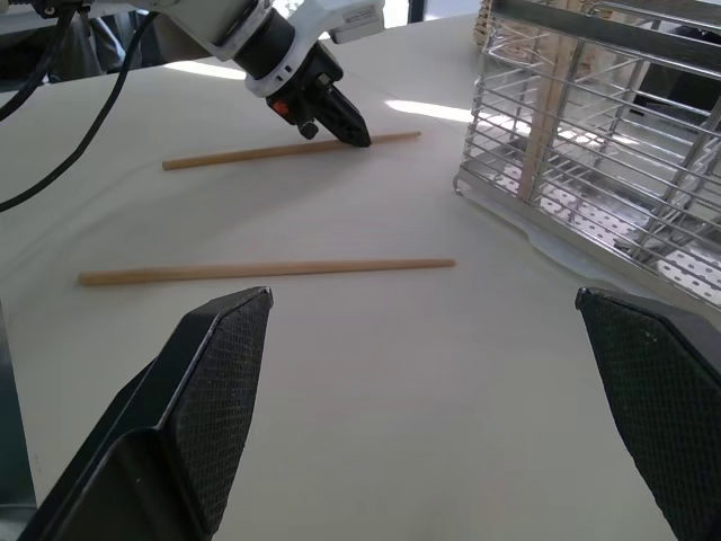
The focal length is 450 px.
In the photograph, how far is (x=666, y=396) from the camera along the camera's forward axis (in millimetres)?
71

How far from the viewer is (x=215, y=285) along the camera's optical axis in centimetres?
26.8

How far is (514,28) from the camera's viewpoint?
29.0 cm

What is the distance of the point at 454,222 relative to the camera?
33.3 cm

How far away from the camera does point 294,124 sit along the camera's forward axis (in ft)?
1.285

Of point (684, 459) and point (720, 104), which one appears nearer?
point (684, 459)

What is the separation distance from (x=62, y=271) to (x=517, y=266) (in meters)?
0.293

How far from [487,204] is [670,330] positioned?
28.2cm

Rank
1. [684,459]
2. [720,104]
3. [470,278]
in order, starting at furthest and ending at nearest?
[470,278] → [720,104] → [684,459]

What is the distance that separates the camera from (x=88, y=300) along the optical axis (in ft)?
0.842

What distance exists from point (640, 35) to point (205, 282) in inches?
10.18

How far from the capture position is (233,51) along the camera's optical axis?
324 millimetres

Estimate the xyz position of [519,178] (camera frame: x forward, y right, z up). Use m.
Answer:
(0.317, 0.118, 0.066)

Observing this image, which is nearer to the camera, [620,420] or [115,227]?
[620,420]

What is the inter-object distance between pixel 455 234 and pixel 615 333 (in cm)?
23.9

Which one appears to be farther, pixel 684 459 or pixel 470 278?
pixel 470 278

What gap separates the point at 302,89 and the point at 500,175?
176 mm

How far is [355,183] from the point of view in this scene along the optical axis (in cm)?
36.5

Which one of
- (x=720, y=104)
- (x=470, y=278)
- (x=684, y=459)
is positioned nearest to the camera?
(x=684, y=459)

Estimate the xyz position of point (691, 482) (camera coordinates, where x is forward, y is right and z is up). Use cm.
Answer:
(6.5, 5.0, -3.1)

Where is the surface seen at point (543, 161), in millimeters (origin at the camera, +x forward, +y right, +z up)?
(294, 125, 73)

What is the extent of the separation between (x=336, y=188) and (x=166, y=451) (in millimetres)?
313

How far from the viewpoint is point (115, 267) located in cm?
27.7
